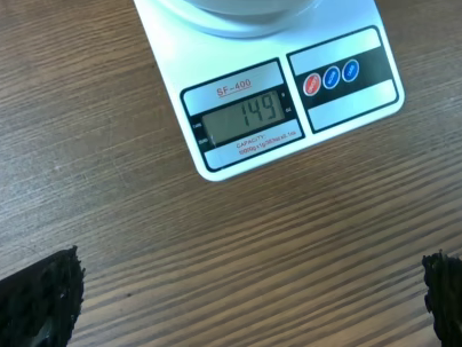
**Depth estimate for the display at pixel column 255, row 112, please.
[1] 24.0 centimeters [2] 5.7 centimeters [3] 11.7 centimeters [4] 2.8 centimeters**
[1] 24.0 centimeters

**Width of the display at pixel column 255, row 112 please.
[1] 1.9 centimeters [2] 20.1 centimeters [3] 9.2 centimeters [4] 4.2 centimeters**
[1] 1.9 centimeters

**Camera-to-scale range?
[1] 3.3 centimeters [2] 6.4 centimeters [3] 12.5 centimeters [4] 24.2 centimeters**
[4] 24.2 centimeters

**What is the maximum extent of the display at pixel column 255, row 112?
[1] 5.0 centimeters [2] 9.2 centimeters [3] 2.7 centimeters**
[1] 5.0 centimeters

